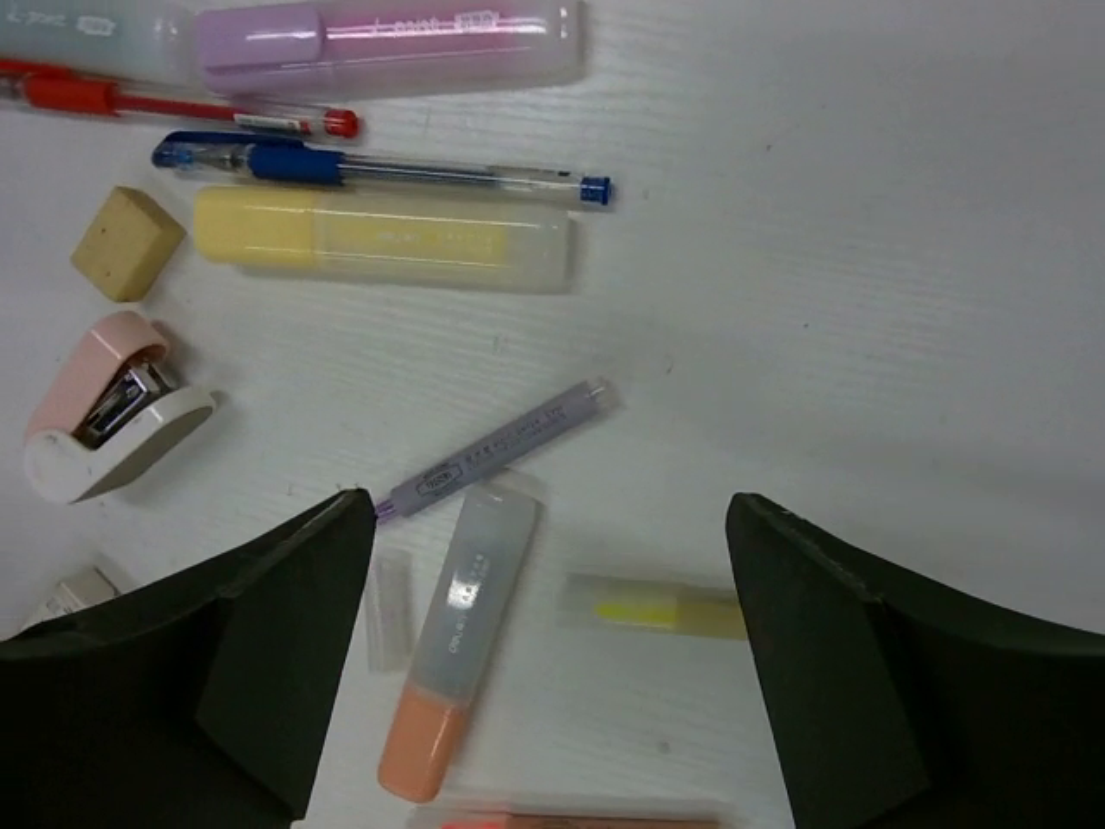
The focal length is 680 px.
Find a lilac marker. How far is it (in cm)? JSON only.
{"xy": [584, 401], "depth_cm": 20.9}
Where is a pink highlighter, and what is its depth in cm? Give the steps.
Location: (373, 47)
Edge pixels: (195, 48), (580, 48)
Apparent span = 580 − 195 = 385 px
Actual span ≈ 11.4 cm
Depth = focal length × actual span / apparent span = 680 × 11.4 / 385 = 20.1 cm
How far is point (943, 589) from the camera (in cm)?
8.9
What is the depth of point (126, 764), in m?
0.07
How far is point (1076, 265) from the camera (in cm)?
18.1
